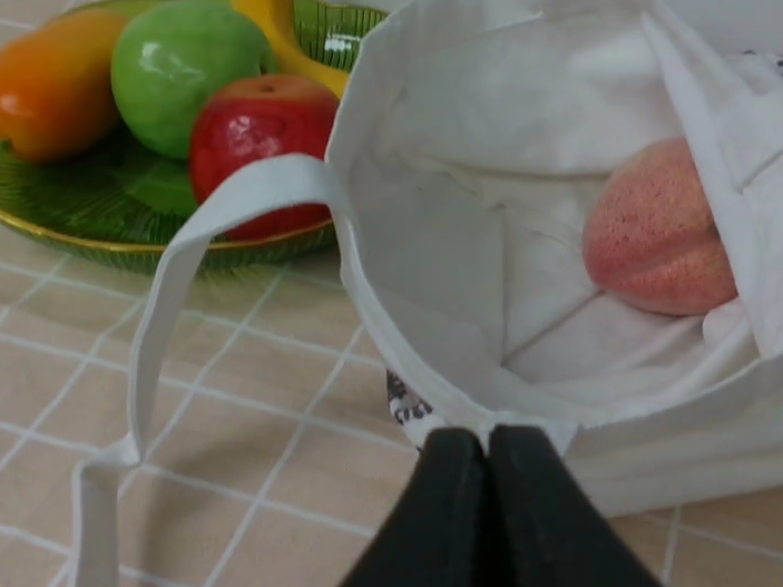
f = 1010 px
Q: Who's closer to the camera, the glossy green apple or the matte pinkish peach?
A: matte pinkish peach
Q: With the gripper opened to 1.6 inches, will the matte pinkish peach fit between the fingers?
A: no
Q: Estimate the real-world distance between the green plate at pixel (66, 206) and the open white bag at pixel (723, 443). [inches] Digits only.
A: 13.1
